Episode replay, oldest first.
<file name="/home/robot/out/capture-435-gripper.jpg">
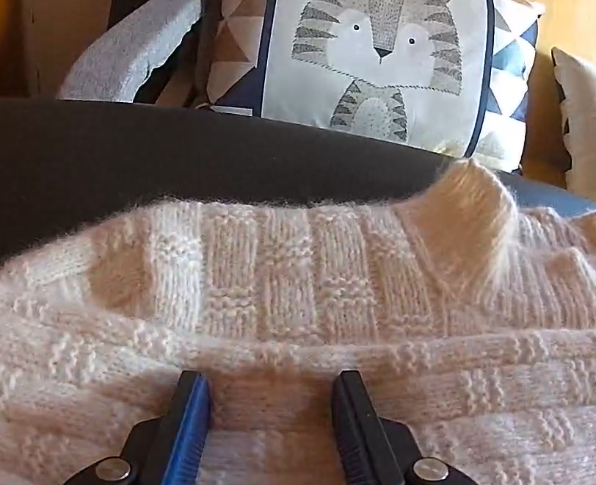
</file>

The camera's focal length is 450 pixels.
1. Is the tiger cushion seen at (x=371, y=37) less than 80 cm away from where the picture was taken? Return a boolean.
True
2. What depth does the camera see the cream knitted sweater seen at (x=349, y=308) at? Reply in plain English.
I'd estimate 15.3 cm.
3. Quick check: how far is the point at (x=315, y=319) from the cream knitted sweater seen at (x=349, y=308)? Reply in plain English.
My estimate is 1.3 cm.
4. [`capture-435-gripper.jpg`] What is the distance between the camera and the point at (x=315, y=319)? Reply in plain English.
Maybe 14.8 cm.
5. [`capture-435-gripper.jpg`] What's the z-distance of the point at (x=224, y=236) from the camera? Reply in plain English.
It's 16.3 cm away.
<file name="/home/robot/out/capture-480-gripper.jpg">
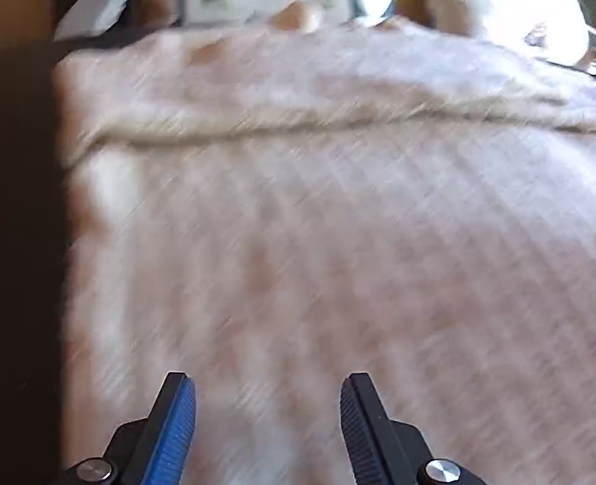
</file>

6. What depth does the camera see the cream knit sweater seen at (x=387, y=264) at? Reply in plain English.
18.3 cm, roughly.
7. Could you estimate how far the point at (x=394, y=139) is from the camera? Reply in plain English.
25.6 cm or so.
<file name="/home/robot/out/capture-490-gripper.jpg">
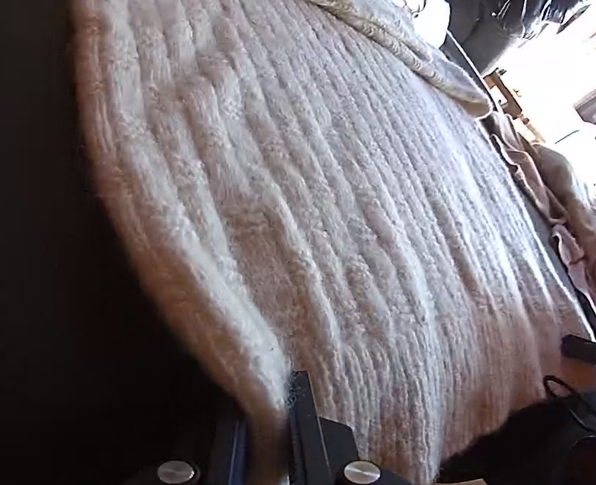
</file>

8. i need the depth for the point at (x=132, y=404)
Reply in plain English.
Roughly 10.8 cm.
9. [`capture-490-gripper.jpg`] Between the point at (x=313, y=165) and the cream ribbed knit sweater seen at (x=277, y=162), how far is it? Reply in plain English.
Roughly 2.1 cm.
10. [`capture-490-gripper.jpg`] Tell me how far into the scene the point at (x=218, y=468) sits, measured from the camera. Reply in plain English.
7.7 cm, roughly.
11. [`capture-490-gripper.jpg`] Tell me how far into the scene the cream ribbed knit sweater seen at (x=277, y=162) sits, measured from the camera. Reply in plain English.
17.5 cm or so.
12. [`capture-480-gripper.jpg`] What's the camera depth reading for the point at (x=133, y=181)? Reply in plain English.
The depth is 21.2 cm.
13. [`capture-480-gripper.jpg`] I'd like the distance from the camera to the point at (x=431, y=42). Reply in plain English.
It's roughly 33.3 cm from the lens.
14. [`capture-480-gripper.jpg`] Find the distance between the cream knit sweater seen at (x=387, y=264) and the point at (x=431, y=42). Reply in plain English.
Just about 24.0 cm.
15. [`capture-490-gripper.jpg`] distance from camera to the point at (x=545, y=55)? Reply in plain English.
Depth: 170.4 cm.
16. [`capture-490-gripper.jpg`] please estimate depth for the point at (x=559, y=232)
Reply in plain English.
62.7 cm from the camera.
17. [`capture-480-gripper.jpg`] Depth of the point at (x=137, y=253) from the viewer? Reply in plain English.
The depth is 17.7 cm.
